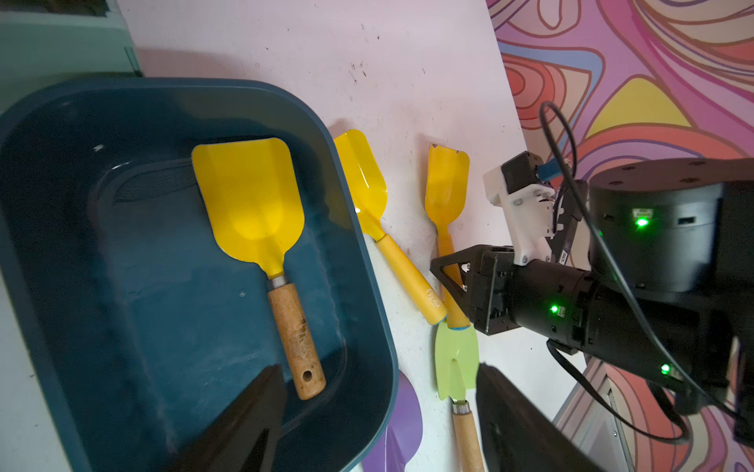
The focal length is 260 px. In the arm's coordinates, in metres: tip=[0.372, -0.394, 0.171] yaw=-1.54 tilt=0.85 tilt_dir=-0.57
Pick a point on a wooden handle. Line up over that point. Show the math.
Wooden handle: at (296, 337)
Going straight down, the gripper lands at: (290, 333)
Gap right in the image ~ 0.005 m
Gap up in the image ~ -0.002 m
Image right, in the arm's axes = (cos(yaw), sin(yaw)) = (cos(-1.54), sin(-1.54)) = (0.031, -1.000)
Image up, in the arm's axes = (-sin(yaw), cos(yaw)) = (1.000, 0.031)
Move = gap right * image right + gap up * image up = 0.005 * (0.031, -1.000) + (-0.002) * (1.000, 0.031) = (-0.002, -0.005) m
Target = tip + move = (0.372, -0.394) + (-0.002, -0.005) = (0.370, -0.399) m
Length of the move = sqrt((-0.002)**2 + (-0.005)**2) = 0.005 m
Lined up before moving (within 0.02 m)? 0.005 < 0.02, so yes
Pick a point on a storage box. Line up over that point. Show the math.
Storage box: at (122, 286)
Going straight down, the gripper lands at: (290, 333)
Gap right in the image ~ -0.102 m
Gap up in the image ~ 0.033 m
Image right, in the arm's axes = (cos(yaw), sin(yaw)) = (cos(-1.54), sin(-1.54)) = (0.031, -1.000)
Image up, in the arm's axes = (-sin(yaw), cos(yaw)) = (1.000, 0.031)
Move = gap right * image right + gap up * image up = -0.102 * (0.031, -1.000) + 0.033 * (1.000, 0.031) = (0.030, 0.103) m
Target = tip + move = (0.372, -0.394) + (0.030, 0.103) = (0.402, -0.291) m
Length of the move = sqrt(0.030**2 + 0.103**2) = 0.107 m
Lined up before moving (within 0.02 m)? 0.107 >= 0.02, so no
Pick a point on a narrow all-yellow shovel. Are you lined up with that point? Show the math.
Narrow all-yellow shovel: at (446, 184)
Going straight down, the gripper lands at: (290, 333)
Gap right in the image ~ 0.178 m
Gap up in the image ~ 0.147 m
Image right, in the arm's axes = (cos(yaw), sin(yaw)) = (cos(-1.54), sin(-1.54)) = (0.031, -1.000)
Image up, in the arm's axes = (-sin(yaw), cos(yaw)) = (1.000, 0.031)
Move = gap right * image right + gap up * image up = 0.178 * (0.031, -1.000) + 0.147 * (1.000, 0.031) = (0.153, -0.173) m
Target = tip + move = (0.372, -0.394) + (0.153, -0.173) = (0.525, -0.567) m
Length of the move = sqrt(0.153**2 + (-0.173)**2) = 0.231 m
Lined up (within 0.02 m)? 0.231 >= 0.02, so no
